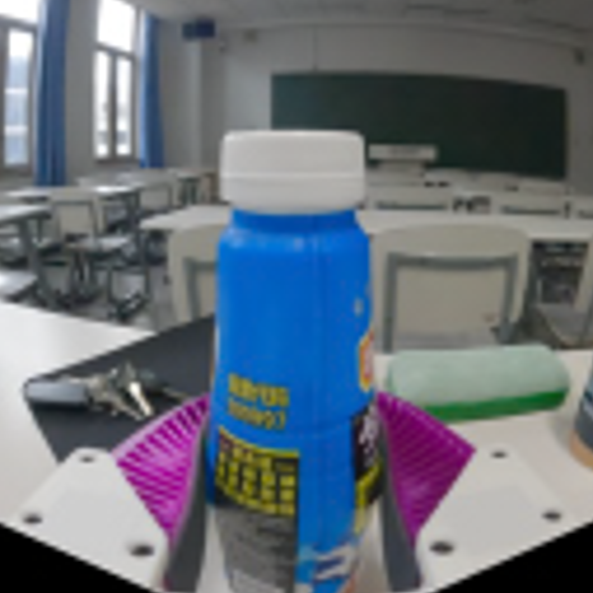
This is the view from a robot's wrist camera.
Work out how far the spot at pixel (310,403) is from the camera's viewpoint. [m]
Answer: Roughly 0.098 m
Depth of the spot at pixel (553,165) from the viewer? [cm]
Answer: Roughly 553.7 cm
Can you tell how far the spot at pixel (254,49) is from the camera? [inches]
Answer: Roughly 221.4 in
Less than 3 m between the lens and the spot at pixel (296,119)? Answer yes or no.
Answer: No
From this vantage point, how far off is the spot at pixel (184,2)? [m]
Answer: Roughly 4.179 m
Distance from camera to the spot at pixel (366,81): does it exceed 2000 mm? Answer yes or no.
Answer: Yes
